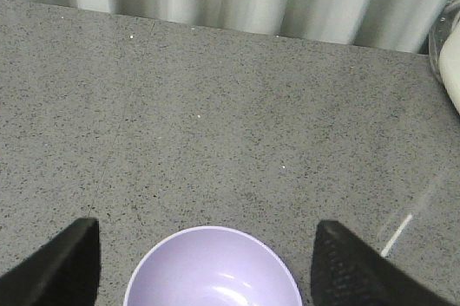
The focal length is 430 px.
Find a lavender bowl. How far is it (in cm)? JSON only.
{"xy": [213, 299], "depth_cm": 36.4}
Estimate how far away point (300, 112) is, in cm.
55.3
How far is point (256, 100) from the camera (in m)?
0.560
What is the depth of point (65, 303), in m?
0.092
